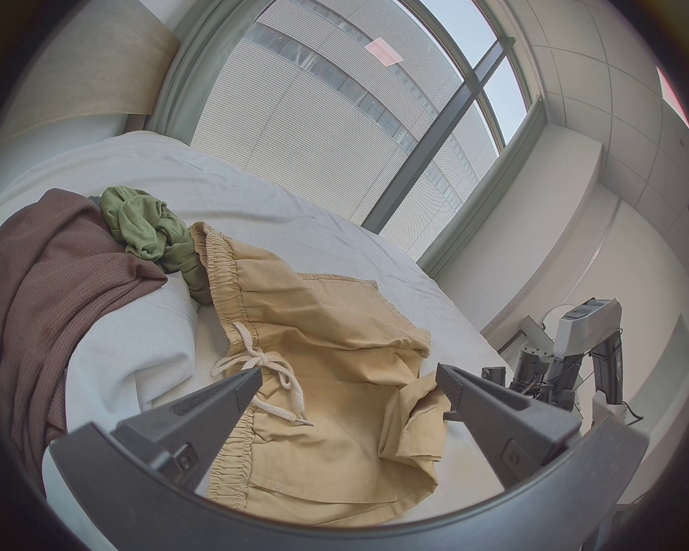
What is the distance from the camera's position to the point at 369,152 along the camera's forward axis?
3.855 feet

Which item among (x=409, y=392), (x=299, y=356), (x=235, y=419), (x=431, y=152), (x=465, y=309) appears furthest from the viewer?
(x=465, y=309)

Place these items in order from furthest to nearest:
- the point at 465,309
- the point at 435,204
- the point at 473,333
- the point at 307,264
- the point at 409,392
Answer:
1. the point at 465,309
2. the point at 435,204
3. the point at 473,333
4. the point at 307,264
5. the point at 409,392

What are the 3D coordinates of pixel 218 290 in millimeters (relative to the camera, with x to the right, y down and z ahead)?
(-121, 14, 158)

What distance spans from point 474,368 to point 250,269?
65.6 centimetres

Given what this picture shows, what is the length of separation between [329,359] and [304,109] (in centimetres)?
126.8

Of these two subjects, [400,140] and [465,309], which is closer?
[400,140]

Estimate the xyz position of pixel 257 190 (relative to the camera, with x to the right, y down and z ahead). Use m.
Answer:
(-0.337, -0.333, 0.651)

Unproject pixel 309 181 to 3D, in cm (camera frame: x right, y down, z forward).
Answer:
(-23.5, -62.4, 115.2)

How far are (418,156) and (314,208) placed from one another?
95.7 cm

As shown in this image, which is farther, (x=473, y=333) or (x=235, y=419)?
(x=473, y=333)

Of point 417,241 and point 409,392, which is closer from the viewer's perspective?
point 409,392

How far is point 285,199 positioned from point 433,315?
0.762 meters

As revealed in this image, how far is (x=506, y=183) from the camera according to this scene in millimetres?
1501

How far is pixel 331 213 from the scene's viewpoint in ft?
3.490

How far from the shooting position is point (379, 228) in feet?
4.762

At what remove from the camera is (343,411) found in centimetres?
18.7

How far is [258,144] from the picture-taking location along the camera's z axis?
2.905 ft

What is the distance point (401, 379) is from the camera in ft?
0.701

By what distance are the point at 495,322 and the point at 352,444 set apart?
2.263 metres

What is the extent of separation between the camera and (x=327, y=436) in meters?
0.148

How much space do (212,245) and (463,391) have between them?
231mm

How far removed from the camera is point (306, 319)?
19.0 centimetres
